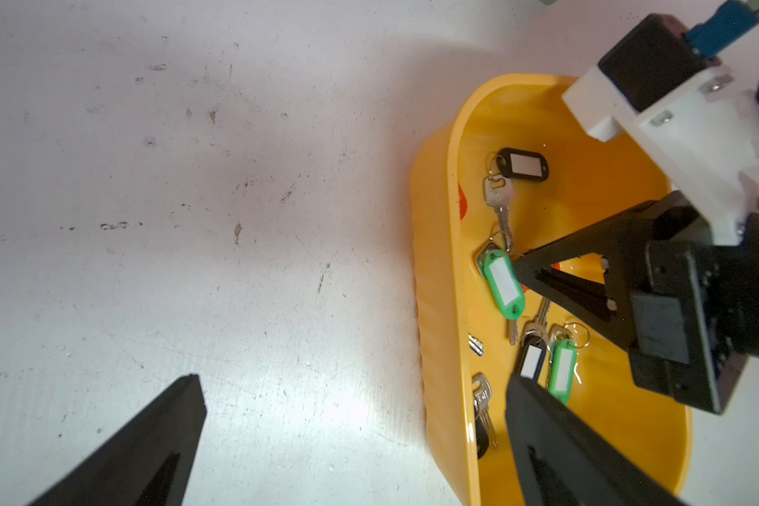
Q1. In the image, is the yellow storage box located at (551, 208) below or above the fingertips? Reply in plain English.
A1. In the image, the yellow storage box located at (551, 208) is above the fingertips.

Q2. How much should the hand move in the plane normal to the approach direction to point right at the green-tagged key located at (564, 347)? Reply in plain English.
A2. The in-plane displacement from the gripper axis to the green-tagged key located at (564, 347) amounts to 16 centimetres right and 11 centimetres down.

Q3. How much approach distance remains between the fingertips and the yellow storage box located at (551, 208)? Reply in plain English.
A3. The remaining forward travel before the fingers are even with the yellow storage box is 16 centimetres.

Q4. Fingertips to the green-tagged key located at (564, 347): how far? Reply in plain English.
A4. The green-tagged key located at (564, 347) is located 23 centimetres from the end effector's fingertips.

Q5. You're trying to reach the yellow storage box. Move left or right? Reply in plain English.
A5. To grasp the yellow storage box, the jaws have to slide right.

